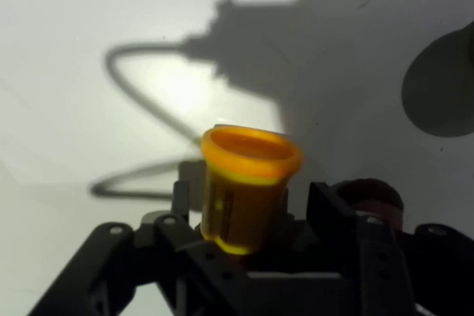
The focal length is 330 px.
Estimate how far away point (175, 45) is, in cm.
18.8
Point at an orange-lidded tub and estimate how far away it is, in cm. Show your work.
Pixel: (238, 212)
Edges: (205, 170), (279, 206)
Size in pixels = sqrt((279 - 205)^2 + (206 - 170)^2) = 82 px
Actual size: about 3.9 cm
Distance = focal length * actual size / size in pixels = 330 * 3.9 / 82 = 15.7 cm
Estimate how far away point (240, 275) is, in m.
0.087
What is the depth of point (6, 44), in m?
0.200
